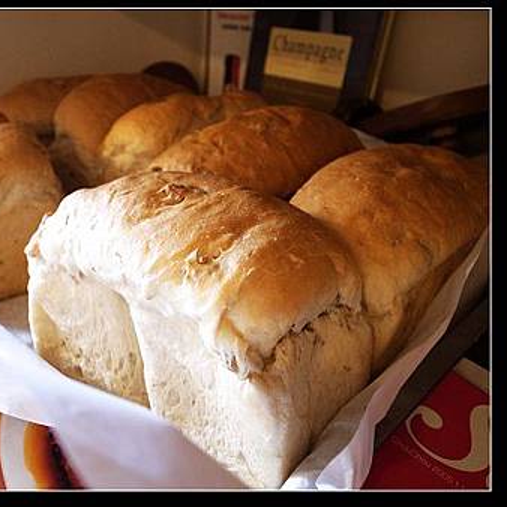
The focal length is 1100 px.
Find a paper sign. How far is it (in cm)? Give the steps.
Pixel: (308, 56)
Opposite edges: (269, 51), (347, 62)
Size in pixels = √((347 − 269)² + (62 − 51)²) = 79 px
True size ≈ 8.5 cm
Depth = focal length × true size / size in pixels = 1100 × 8.5 / 79 = 118.4 cm
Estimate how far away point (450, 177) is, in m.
0.857
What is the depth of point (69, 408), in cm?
72.0
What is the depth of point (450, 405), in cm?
79.5
